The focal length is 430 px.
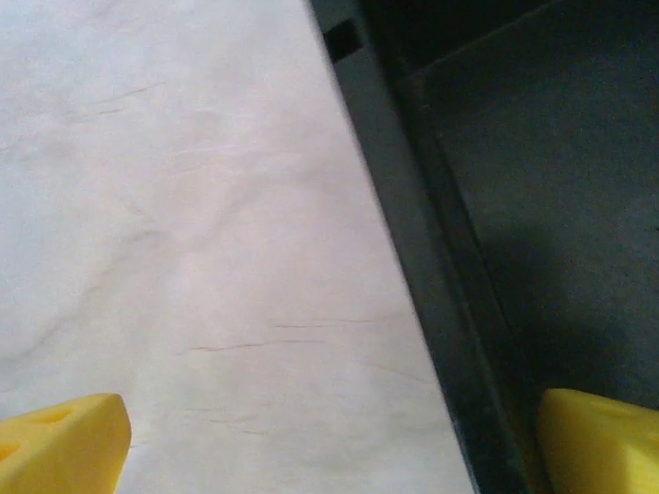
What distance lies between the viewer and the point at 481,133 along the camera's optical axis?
0.146 meters

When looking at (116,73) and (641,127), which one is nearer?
(641,127)

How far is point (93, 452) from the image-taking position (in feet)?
0.263

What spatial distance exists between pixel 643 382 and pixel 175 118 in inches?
8.11

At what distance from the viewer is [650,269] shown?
12.7 centimetres

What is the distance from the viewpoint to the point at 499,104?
145 mm

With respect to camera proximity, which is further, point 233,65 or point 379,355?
point 233,65

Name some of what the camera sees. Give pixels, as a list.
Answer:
- black bin (411, 239)

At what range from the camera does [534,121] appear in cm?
14.0

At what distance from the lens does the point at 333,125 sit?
0.557ft

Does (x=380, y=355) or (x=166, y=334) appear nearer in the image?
(x=380, y=355)

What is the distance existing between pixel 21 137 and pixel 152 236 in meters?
0.116

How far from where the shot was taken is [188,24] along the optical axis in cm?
19.9

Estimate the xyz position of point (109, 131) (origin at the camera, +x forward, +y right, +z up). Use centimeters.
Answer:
(21.7, -11.2, 5.9)

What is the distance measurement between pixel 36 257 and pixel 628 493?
0.892ft

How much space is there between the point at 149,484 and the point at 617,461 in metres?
0.203

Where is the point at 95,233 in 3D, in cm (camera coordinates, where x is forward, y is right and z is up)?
(21.9, -12.1, 0.7)

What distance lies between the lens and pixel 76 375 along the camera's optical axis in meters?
0.222
